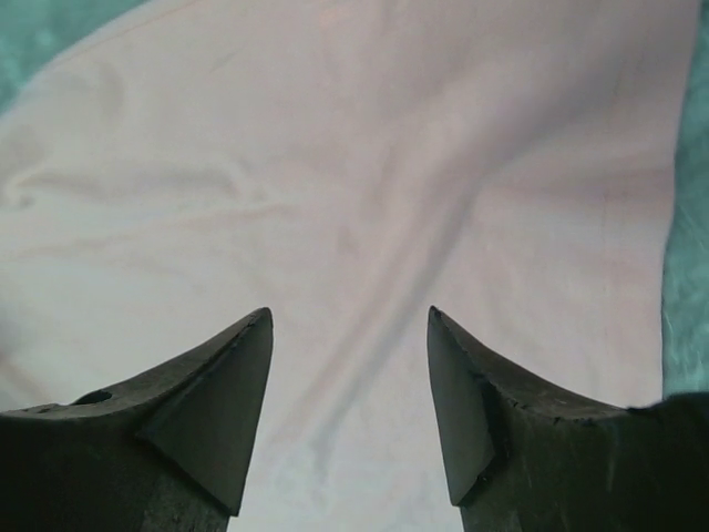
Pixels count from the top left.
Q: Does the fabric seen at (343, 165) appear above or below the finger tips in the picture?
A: above
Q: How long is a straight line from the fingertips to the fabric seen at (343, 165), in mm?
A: 98 mm
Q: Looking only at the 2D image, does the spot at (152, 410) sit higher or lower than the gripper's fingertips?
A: lower
